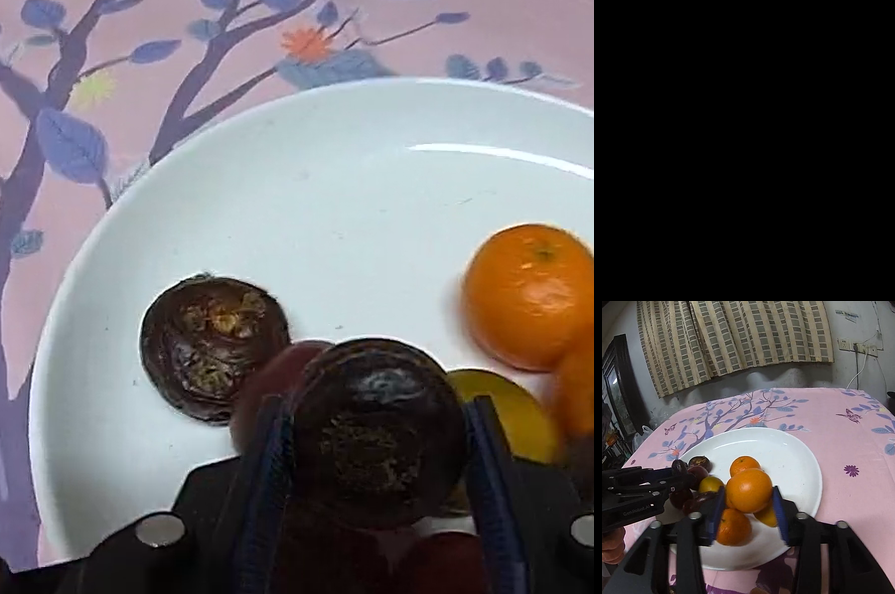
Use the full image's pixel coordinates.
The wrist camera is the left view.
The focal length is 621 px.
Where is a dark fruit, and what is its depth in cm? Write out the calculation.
Pixel: (379, 447)
Edge pixels: (293, 435), (465, 433)
Span in pixels = √((465 - 293)² + (435 - 433)²) = 172 px
Actual span ≈ 3.0 cm
Depth = focal length · actual span / span in pixels = 621 · 3.0 / 172 = 10.8 cm
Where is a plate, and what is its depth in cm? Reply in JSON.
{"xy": [586, 165], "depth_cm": 24.5}
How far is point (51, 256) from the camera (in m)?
0.21
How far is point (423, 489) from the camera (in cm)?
10.4
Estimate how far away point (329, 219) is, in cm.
22.5
